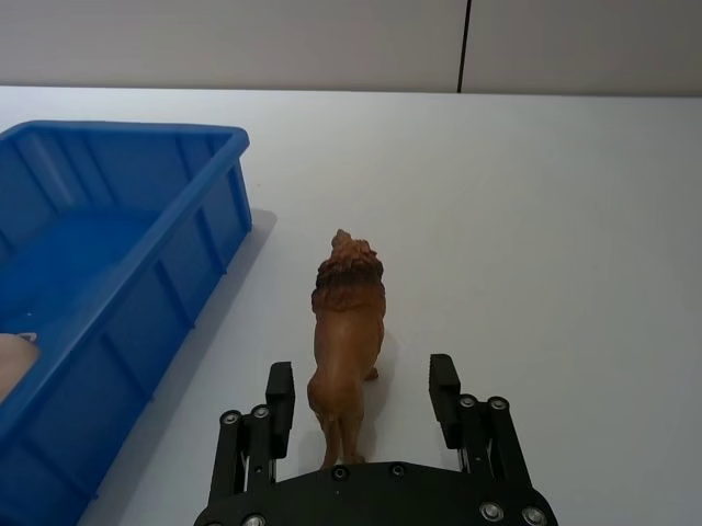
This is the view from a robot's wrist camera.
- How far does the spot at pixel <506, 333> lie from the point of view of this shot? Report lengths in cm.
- Approximately 24.2 centimetres.
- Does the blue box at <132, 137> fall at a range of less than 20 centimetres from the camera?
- No.
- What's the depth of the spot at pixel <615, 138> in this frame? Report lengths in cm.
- That's 40.1 centimetres.
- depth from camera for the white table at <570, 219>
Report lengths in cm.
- 31.5 centimetres, roughly.
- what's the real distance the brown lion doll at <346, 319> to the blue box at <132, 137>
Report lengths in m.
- approx 0.222 metres
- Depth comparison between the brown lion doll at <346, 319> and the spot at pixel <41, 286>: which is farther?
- The spot at pixel <41, 286>.
